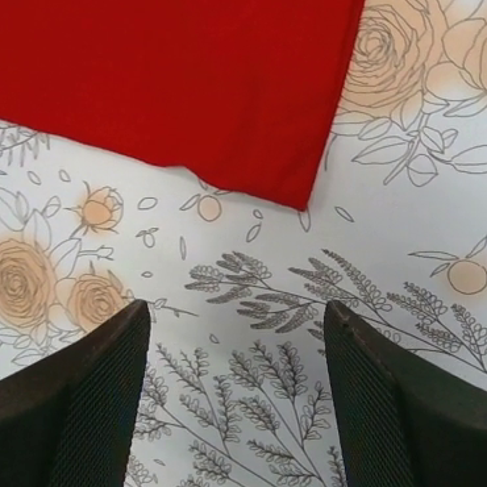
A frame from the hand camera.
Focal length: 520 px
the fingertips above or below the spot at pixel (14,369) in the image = above
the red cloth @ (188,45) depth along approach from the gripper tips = 88 millimeters
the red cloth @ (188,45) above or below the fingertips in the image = above
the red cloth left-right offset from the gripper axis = left by 17 millimeters
